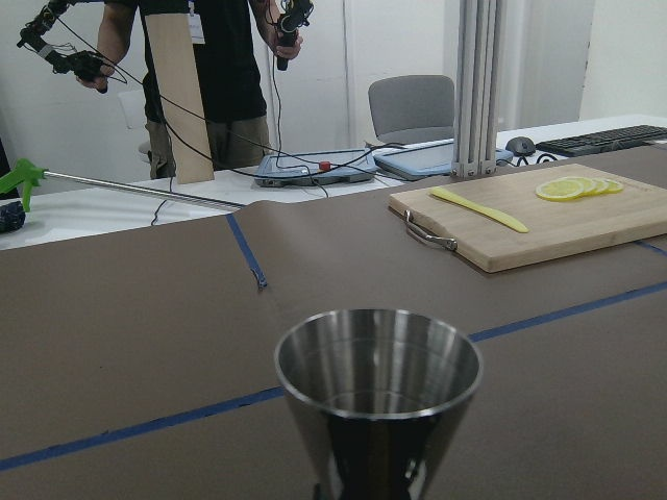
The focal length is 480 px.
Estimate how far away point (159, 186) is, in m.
1.241
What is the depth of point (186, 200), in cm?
98.4
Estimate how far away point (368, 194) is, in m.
0.736
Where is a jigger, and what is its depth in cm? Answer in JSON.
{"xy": [380, 382], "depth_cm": 22.1}
